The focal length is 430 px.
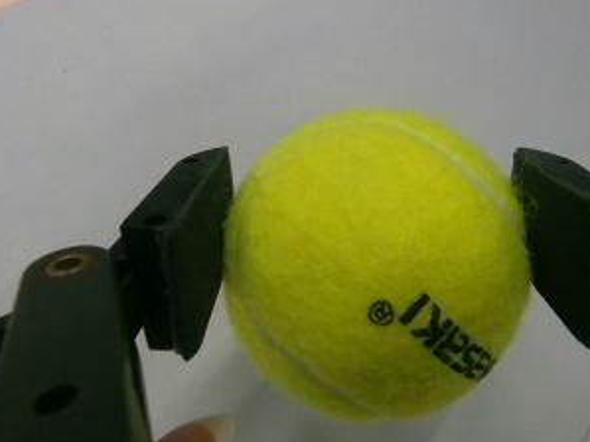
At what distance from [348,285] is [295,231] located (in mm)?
12

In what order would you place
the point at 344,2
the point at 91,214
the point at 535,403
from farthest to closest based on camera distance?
the point at 344,2
the point at 91,214
the point at 535,403

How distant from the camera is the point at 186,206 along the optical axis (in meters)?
0.08

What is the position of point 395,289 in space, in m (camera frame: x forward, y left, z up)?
(0.064, -0.015, -0.010)

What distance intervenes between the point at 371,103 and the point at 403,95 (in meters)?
0.02

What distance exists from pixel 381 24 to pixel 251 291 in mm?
192

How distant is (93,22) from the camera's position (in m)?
0.22

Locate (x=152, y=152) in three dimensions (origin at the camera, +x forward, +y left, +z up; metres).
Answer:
(0.186, 0.058, 0.028)

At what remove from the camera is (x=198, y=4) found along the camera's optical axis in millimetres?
224

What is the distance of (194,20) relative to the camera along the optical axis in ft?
0.72

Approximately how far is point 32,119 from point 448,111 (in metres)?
0.18

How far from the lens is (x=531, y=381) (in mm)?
145

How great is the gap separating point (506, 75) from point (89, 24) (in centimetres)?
20.7

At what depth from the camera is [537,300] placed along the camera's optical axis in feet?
0.52

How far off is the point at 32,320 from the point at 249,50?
17.9 centimetres

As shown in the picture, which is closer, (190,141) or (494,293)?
(494,293)

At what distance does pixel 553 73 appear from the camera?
20.8 cm

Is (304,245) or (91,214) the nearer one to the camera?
(304,245)

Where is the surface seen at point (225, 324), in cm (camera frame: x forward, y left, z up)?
(15.5, 2.4, -3.6)

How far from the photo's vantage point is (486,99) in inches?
7.85

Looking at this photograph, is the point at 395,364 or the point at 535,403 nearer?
the point at 395,364

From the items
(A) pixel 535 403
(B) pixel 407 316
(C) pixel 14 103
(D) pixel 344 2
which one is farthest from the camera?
(D) pixel 344 2

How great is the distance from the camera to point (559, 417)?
14.1 cm
